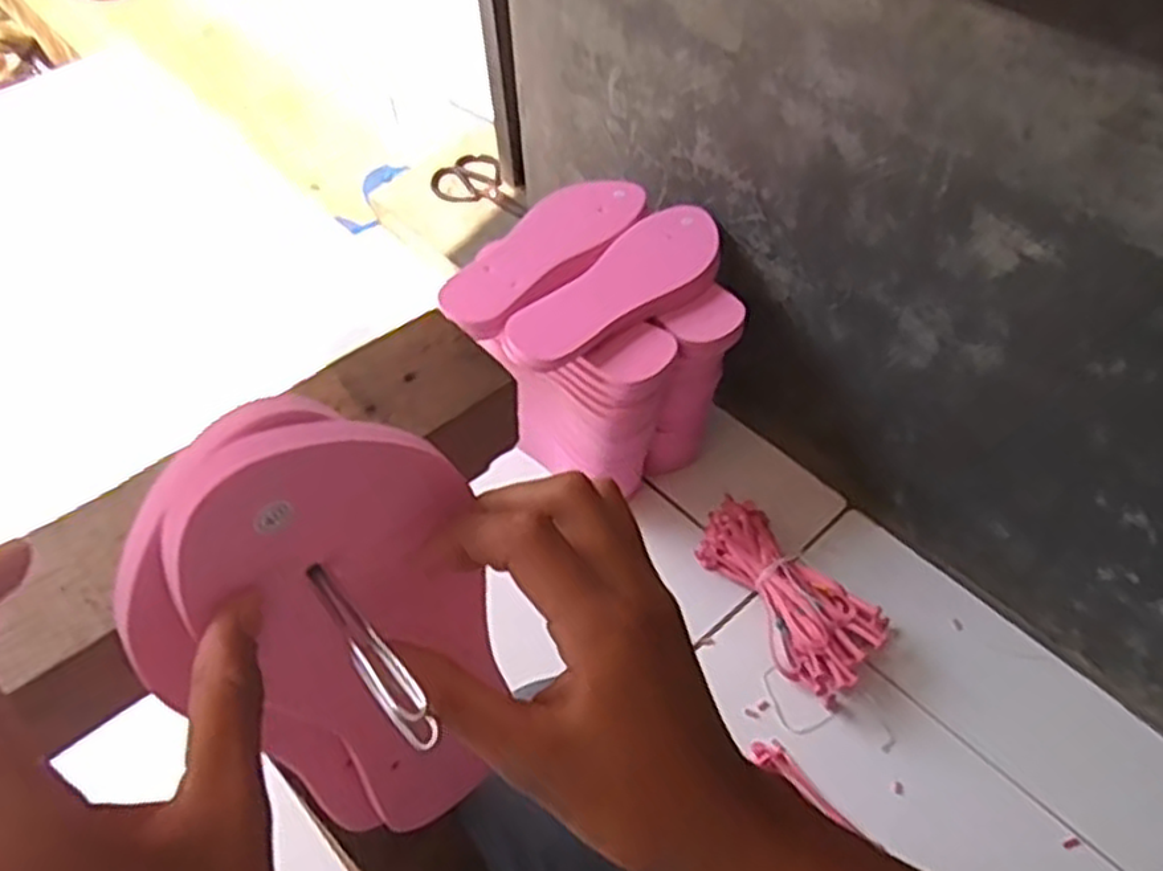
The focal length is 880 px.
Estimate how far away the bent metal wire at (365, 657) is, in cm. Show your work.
Opposite edges: (307, 571), (436, 744)
Actual size ≈ 6.2 cm
Size in pixels = √((436 - 307)² + (744 - 571)²) = 216 px
Depth = focal length × actual size / size in pixels = 880 × 6.2 / 216 = 25.3 cm
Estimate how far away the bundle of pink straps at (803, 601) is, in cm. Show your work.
Opposite edges: (704, 532), (863, 665)
Actual size ≈ 20.3 cm
Size in pixels = √((863 - 704)² + (665 - 532)²) = 207 px
Depth = focal length × actual size / size in pixels = 880 × 20.3 / 207 = 86.3 cm
